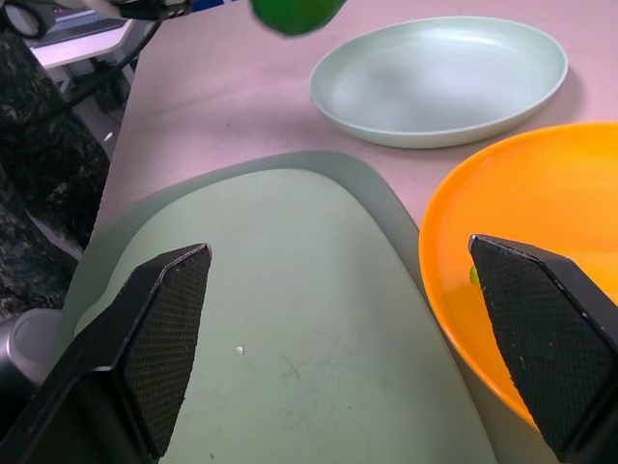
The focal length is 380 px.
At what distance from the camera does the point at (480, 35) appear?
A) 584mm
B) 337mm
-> B) 337mm
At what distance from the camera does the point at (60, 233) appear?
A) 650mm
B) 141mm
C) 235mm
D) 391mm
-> A) 650mm
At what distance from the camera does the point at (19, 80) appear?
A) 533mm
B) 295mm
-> A) 533mm
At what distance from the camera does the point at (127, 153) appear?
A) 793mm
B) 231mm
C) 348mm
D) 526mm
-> C) 348mm
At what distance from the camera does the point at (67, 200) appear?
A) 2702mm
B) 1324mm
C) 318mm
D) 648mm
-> D) 648mm
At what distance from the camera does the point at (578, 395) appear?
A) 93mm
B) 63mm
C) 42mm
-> B) 63mm
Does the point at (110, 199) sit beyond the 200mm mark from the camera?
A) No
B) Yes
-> B) Yes
